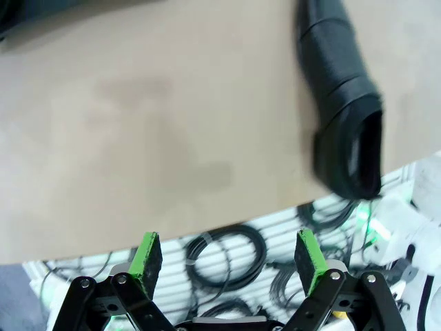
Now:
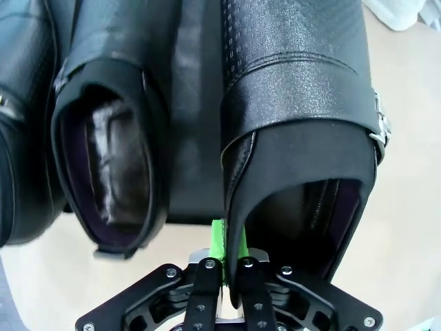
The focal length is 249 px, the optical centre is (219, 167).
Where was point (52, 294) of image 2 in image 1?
out of view
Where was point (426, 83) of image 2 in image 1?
out of view
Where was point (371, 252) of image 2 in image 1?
[286, 45]
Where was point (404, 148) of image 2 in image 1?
out of view
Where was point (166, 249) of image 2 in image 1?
[42, 82]
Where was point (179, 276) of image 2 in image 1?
on the gripper
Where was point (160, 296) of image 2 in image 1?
on the gripper
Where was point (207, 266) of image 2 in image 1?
on the gripper
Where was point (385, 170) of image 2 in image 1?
out of view
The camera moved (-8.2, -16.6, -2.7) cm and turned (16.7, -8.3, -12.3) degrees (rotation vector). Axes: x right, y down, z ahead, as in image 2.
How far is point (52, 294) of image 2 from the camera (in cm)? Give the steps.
Match in image 1: out of view, so can't triangulate
Depth ≈ 29.9 cm
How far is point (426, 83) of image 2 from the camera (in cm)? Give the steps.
Match in image 1: out of view, so can't triangulate
Depth ≈ 29.3 cm
